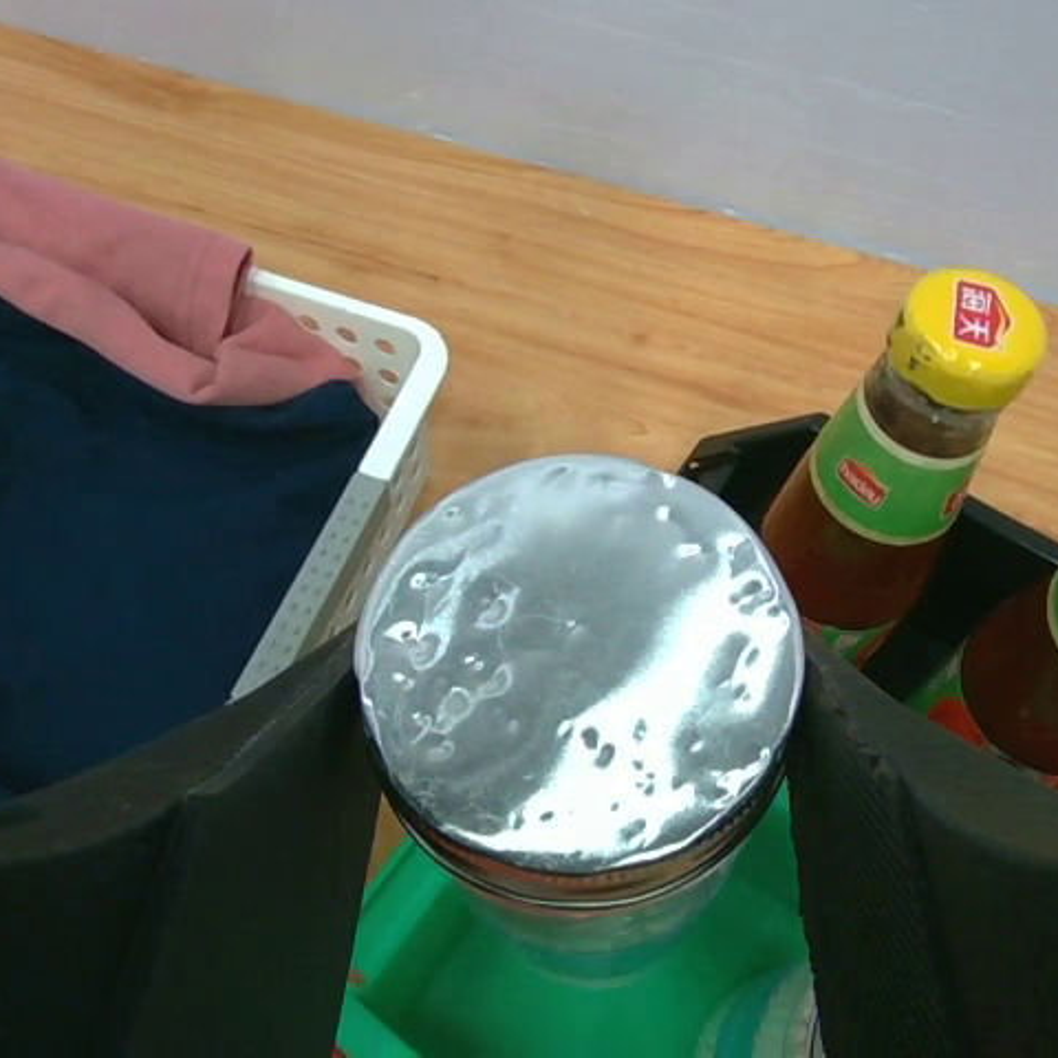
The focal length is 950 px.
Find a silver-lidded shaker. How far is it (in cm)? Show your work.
Location: (578, 644)
Endpoints: (408, 534), (745, 834)
Size in the image = √((745 - 408)² + (834 - 534)²) = 451 px
Real size ≈ 5.7 cm
Distance from the camera = focal length · real size / size in the image = 950 · 5.7 / 451 = 12.0 cm
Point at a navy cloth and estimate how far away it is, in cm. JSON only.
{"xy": [1, 538], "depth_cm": 30.8}
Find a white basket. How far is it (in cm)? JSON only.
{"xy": [384, 340], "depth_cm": 33.7}
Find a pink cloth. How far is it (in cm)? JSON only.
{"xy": [117, 274], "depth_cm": 33.0}
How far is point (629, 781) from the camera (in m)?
0.11
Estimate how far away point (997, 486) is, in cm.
42.2
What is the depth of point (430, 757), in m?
0.11
